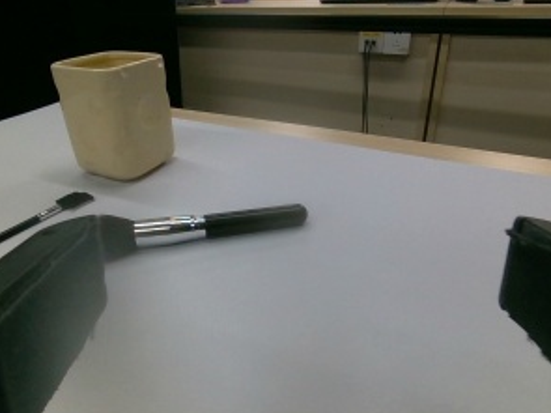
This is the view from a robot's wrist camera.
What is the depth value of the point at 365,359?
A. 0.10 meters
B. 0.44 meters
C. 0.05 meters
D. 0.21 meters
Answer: D
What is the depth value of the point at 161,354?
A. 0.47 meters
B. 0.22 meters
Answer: B
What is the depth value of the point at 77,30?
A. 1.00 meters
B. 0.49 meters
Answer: A
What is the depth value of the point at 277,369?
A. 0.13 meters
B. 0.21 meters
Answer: B
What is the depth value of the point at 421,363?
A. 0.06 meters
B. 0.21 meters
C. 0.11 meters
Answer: B
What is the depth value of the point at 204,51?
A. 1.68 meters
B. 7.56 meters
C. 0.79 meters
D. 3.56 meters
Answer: A
